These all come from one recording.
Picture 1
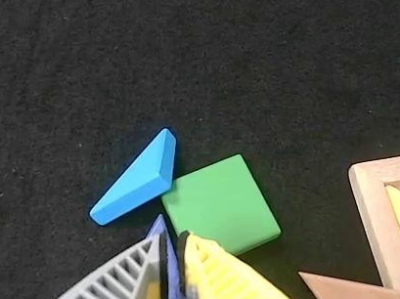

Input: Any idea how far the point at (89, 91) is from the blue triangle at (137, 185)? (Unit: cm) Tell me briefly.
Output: approx 6.1 cm
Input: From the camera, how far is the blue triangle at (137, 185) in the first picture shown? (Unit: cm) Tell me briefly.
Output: I'd estimate 16.3 cm.
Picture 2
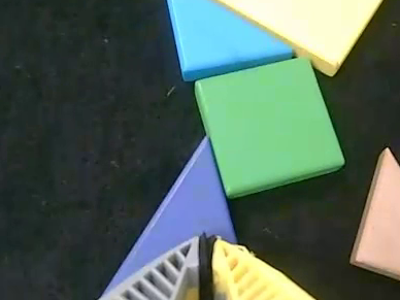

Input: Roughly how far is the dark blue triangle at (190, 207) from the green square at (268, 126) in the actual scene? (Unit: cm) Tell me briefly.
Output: I get 3.3 cm.
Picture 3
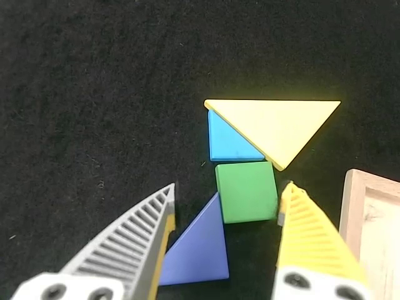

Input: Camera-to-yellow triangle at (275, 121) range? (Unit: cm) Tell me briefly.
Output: Approximately 19.0 cm.
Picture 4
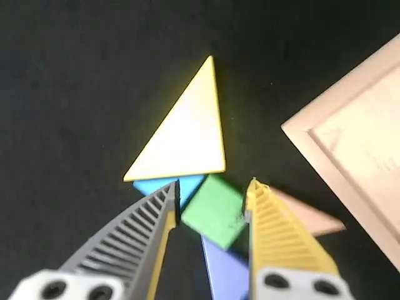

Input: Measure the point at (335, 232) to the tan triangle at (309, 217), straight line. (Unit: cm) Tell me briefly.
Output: Around 2.2 cm, point to point.
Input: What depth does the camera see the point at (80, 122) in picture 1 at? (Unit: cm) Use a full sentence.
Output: The camera is 19.3 cm from the point at (80, 122) in picture 1.
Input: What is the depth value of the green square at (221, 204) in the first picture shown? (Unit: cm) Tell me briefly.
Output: It's about 16.7 cm away.
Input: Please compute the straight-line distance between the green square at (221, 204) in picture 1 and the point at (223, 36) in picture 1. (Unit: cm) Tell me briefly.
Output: Somewhere around 8.9 cm.
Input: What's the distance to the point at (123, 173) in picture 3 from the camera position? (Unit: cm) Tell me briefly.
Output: 17.7 cm or so.
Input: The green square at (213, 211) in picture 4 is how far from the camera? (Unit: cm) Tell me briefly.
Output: About 17.7 cm from the camera.
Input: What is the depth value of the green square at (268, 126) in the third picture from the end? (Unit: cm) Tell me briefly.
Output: Somewhere near 13.4 cm.
